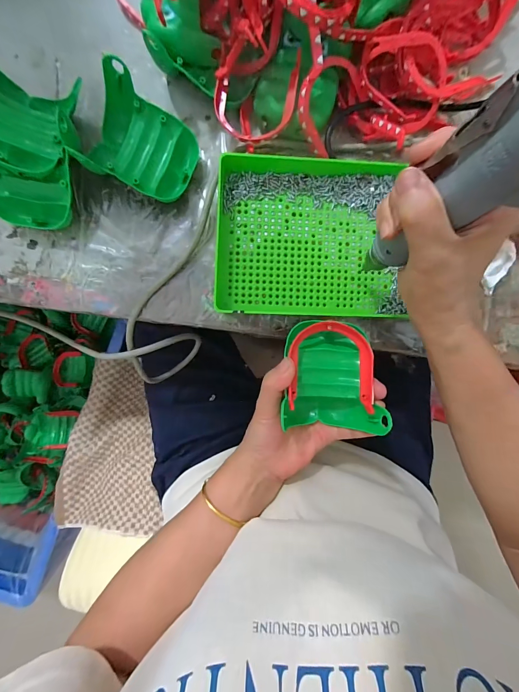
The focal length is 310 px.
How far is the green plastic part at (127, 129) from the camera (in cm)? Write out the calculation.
Opposite edges: (65, 147), (179, 197)
Actual size ≈ 11.8 cm
Apparent size = √((179 - 65)² + (197 - 147)²) = 124 px
Depth = focal length · actual size / apparent size = 310 · 11.8 / 124 = 29.5 cm
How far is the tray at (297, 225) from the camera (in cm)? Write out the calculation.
Opposite edges: (215, 270), (395, 272)
Actual size ≈ 18.5 cm
Apparent size = √((395 - 215)² + (272 - 270)²) = 180 px
Depth = focal length · actual size / apparent size = 310 · 18.5 / 180 = 31.9 cm
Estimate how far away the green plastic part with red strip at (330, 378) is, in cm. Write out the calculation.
Opposite edges: (336, 321), (336, 427)
Actual size ≈ 9.7 cm
Apparent size = 427 - 321 = 106 px
Depth = focal length · actual size / apparent size = 310 · 9.7 / 106 = 28.4 cm
